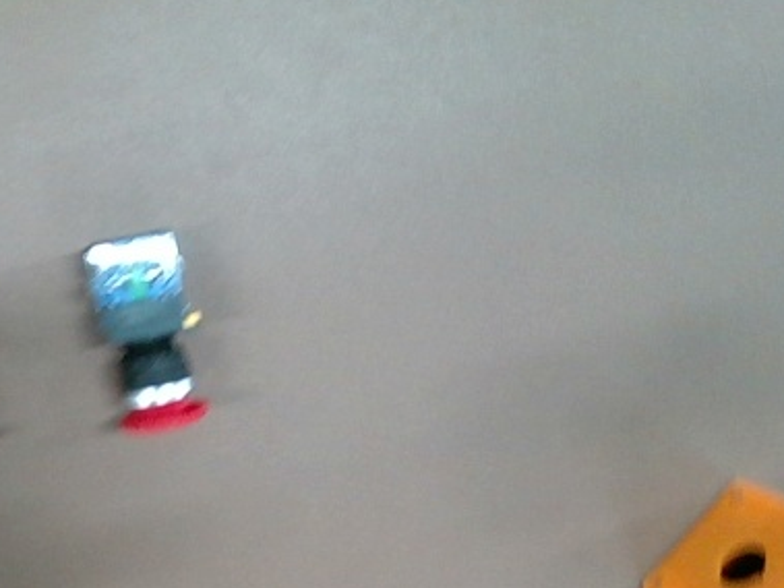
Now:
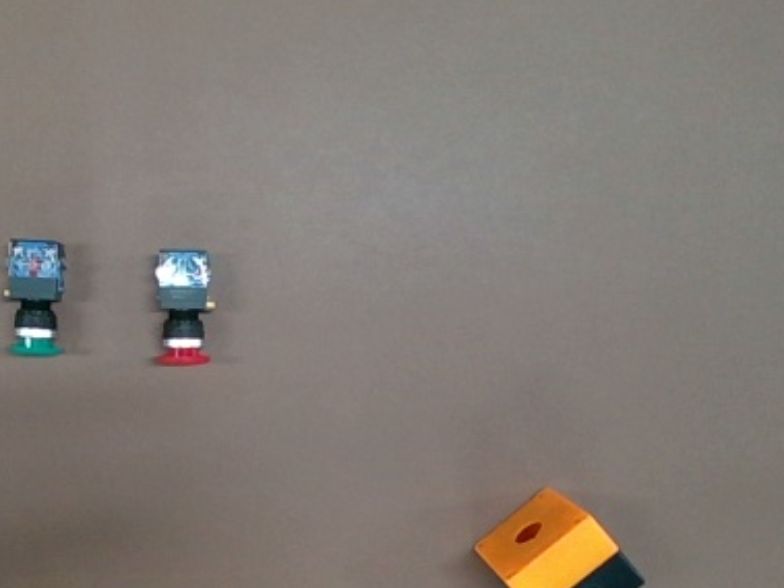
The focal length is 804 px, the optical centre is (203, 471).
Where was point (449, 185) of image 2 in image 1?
[545, 36]
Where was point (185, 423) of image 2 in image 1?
[184, 509]
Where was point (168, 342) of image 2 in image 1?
[134, 397]
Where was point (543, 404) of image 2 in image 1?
[721, 361]
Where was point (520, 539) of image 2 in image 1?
[729, 576]
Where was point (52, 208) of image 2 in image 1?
out of view
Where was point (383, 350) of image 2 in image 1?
[474, 331]
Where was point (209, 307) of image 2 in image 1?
[190, 323]
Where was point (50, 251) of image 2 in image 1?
out of view
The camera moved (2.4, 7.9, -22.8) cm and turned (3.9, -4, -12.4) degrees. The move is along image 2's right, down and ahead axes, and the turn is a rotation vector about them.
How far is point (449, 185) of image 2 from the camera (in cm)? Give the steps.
Match in image 1: (545, 36)
Lens distortion: small
With the camera's turn undone = (545, 36) rotated by (-3.9, 4, 12.4) degrees = (683, 178)
Disparity in x = 683 - 449 = 234 px
Pixels from centre = 683 - 203 = 480 px
Depth = (focal length * move right - pixels from centre * move ahead) / disparity = (804 * 2.4 - 480 * (-22.8)) / 234 = (1929.6 - (-10944)) / 234 = 12873.6 / 234 = 55.0 cm
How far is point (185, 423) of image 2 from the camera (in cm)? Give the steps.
Match in image 1: (184, 509)
Lens distortion: small
With the camera's turn undone = (184, 509) rotated by (-3.9, 4, 12.4) degrees = (226, 565)
Disparity in y = 565 - 423 = 142 px
Pixels from centre = 565 - 471 = 94 px
Depth = (focal length * move down - pixels from centre * move ahead) / disparity = (804 * 7.9 - 94 * (-22.8)) / 142 = (6351.6 - (-2143.2)) / 142 = 8494.8 / 142 = 59.8 cm
